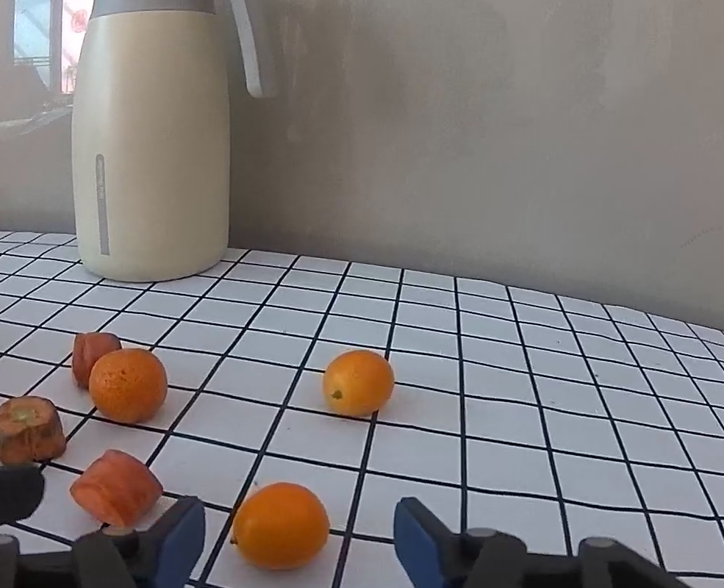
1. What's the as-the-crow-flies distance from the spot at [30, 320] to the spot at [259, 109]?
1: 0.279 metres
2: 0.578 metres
1
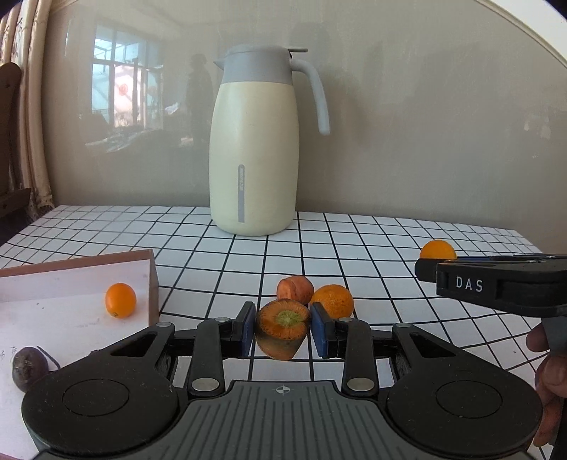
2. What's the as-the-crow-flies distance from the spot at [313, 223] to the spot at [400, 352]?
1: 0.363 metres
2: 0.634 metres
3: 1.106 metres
1
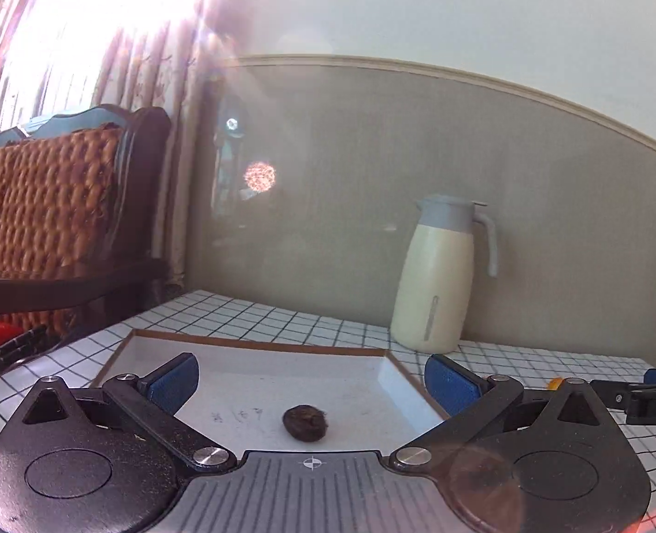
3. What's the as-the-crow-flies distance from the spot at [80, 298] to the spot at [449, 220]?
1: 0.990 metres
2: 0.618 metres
2
